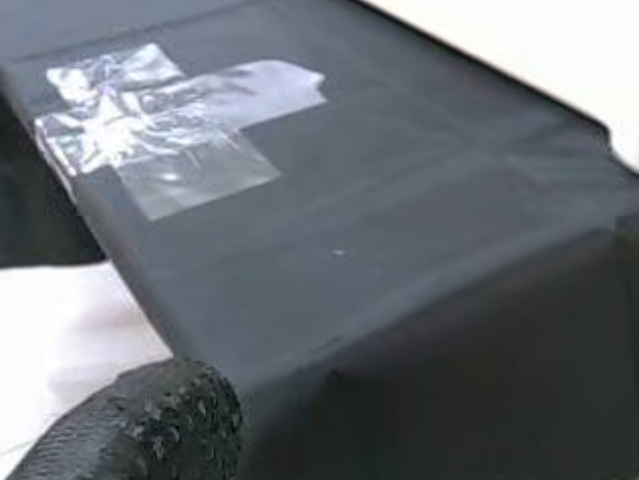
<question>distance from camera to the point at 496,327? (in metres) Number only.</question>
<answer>0.261</answer>
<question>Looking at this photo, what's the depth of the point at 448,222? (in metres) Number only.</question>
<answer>0.298</answer>
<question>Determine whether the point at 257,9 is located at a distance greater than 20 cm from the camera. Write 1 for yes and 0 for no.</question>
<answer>1</answer>
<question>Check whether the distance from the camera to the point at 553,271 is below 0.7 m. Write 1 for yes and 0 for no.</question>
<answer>1</answer>
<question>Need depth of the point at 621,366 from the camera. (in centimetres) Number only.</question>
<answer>28.8</answer>
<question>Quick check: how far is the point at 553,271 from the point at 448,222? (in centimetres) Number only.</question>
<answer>4.4</answer>
